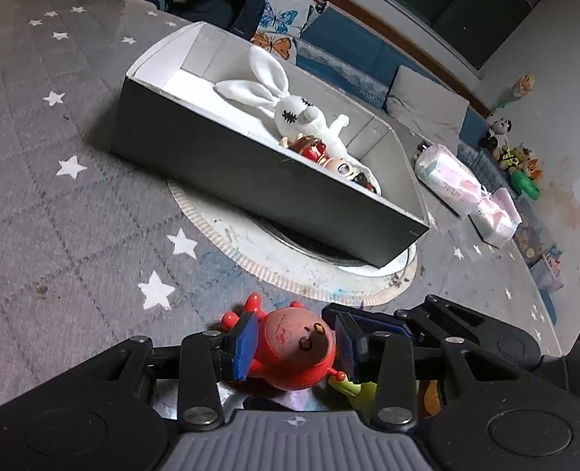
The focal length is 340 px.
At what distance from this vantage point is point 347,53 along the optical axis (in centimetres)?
174.7

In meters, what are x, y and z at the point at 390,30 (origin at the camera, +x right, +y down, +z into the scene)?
(0.708, -1.470, 1.981)

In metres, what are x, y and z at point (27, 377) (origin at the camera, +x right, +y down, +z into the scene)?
(-0.134, 0.071, 0.118)

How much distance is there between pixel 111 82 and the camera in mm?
285

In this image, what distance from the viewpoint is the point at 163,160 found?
237mm

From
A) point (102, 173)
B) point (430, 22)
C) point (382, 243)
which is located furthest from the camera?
point (430, 22)

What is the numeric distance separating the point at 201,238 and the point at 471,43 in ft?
10.767

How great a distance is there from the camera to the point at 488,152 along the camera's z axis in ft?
7.144

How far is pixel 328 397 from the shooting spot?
8.09 inches

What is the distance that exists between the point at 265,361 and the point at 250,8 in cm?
129.6

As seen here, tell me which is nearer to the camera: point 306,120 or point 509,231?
point 306,120

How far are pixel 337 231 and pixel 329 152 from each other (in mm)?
107

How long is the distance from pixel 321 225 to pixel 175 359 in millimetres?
209

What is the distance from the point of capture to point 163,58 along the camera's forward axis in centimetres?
25.6

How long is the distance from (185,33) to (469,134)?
8.114 feet

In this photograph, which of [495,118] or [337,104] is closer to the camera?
[337,104]

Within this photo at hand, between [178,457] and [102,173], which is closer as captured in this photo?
[178,457]

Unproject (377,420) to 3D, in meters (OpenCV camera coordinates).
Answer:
(0.018, 0.038, 0.060)

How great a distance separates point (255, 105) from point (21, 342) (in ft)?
1.061

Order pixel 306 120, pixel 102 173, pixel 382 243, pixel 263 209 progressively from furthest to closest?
1. pixel 306 120
2. pixel 382 243
3. pixel 263 209
4. pixel 102 173

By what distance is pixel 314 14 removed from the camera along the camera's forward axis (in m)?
1.453

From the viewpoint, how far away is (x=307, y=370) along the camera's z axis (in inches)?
5.88

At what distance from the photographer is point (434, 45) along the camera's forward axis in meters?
2.250
